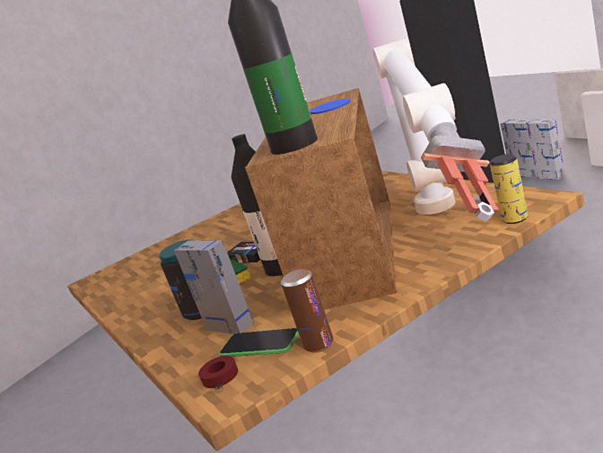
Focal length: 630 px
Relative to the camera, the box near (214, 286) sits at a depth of 1.2 meters.
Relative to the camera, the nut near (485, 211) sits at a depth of 1.0 meters.
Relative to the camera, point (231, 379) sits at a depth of 1.1 meters.
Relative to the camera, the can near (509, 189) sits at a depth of 1.2 meters.
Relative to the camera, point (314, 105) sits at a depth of 1.5 meters.
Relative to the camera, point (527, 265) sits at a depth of 2.8 meters.
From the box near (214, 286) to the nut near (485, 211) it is 0.5 meters.
